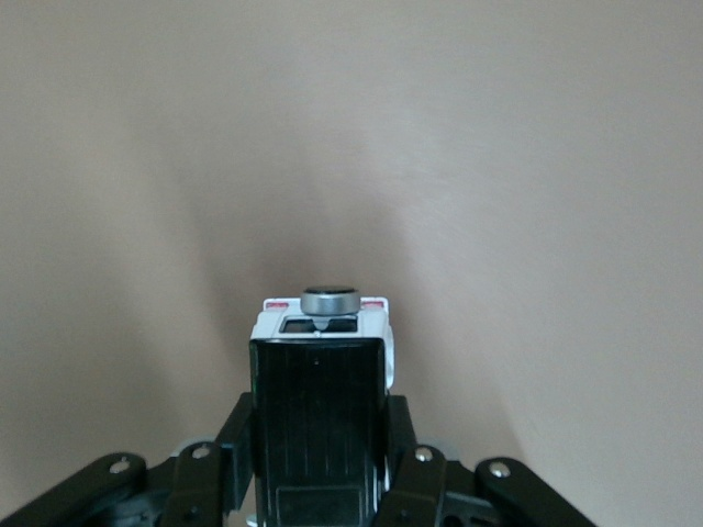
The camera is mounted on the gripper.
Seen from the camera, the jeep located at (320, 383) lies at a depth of 6 inches.
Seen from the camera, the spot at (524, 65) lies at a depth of 9 inches.
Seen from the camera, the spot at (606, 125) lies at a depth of 9 inches.
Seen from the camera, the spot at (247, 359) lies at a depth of 10 inches.
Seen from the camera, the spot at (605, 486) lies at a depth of 10 inches.
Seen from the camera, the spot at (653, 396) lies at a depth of 9 inches.
